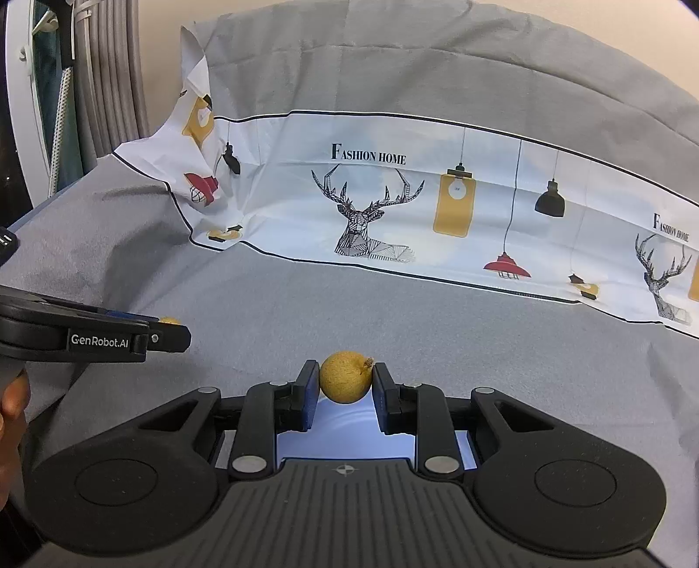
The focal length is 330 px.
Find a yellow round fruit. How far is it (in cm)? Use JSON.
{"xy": [345, 371], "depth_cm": 13.1}
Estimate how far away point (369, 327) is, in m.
0.388
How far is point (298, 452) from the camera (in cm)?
24.6
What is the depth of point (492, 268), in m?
0.478
